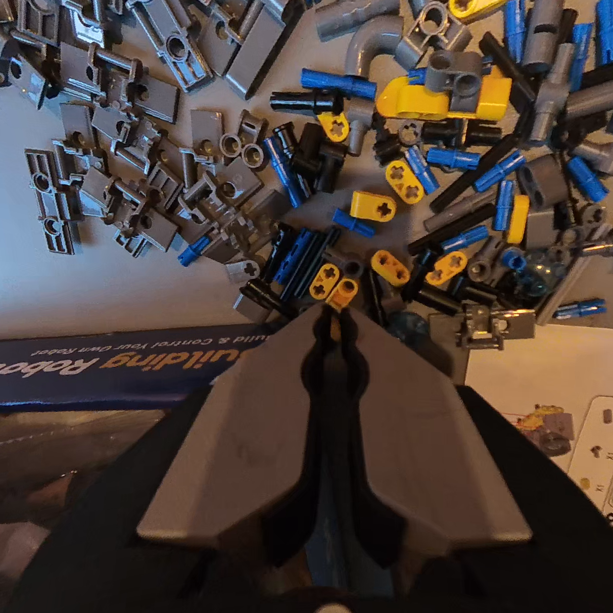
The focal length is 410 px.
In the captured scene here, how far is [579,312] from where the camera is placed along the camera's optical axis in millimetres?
138

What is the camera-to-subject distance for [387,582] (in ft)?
0.700

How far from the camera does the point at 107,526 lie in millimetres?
65

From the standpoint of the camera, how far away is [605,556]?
0.054 m

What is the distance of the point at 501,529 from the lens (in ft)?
0.194

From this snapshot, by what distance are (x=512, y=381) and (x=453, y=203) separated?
0.075 meters

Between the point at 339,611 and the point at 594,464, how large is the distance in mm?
166

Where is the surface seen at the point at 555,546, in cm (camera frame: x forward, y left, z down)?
(5.6, -3.8, 3.7)

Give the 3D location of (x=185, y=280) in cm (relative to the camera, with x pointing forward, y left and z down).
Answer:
(17.6, 5.0, -0.9)

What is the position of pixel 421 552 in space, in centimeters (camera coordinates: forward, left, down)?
(6.1, -1.9, 4.0)

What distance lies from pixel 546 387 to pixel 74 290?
0.205 m

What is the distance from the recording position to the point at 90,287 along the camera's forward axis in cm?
18.8

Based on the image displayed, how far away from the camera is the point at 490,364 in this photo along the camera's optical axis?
6.15 inches

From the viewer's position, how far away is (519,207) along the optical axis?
130mm

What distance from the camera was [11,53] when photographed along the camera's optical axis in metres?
0.146
